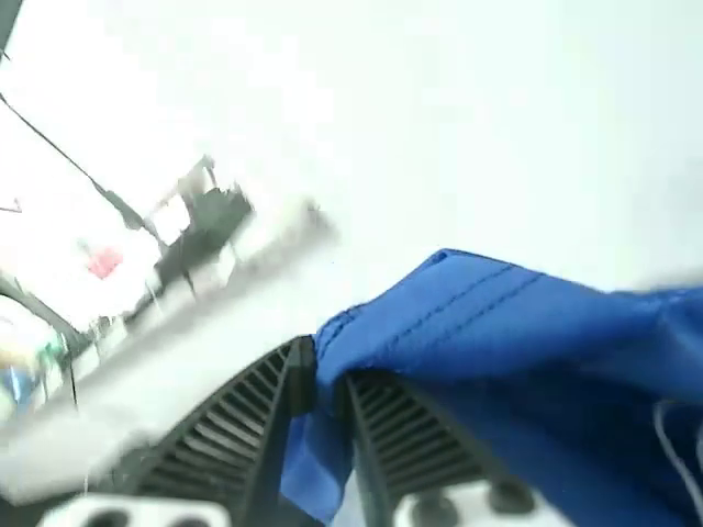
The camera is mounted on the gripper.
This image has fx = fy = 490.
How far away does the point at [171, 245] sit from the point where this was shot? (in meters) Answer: Roughly 0.776 m.
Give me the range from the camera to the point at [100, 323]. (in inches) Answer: Maybe 39.9 in.
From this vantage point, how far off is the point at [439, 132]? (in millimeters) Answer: 476 mm from the camera.
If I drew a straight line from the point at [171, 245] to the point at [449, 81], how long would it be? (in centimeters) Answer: About 51.1 cm, straight-line.
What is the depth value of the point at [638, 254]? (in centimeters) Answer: Depth: 47.7 cm.
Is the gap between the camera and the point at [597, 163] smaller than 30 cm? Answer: No
